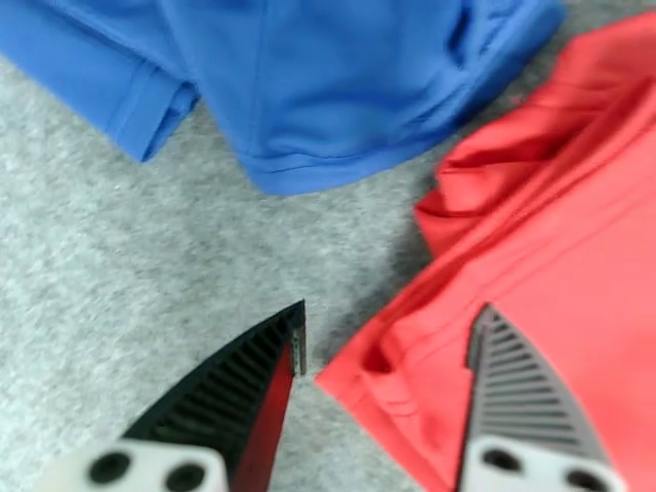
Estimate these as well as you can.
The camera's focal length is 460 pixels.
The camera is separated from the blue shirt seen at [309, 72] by 138 millimetres.
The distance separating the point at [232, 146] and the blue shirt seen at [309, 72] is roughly 32 millimetres.
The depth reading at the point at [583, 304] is 146 millimetres.
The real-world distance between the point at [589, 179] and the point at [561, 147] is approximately 15 millimetres.
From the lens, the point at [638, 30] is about 132 millimetres away.
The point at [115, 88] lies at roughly 145 millimetres from the camera.
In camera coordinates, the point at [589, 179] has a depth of 130 millimetres.
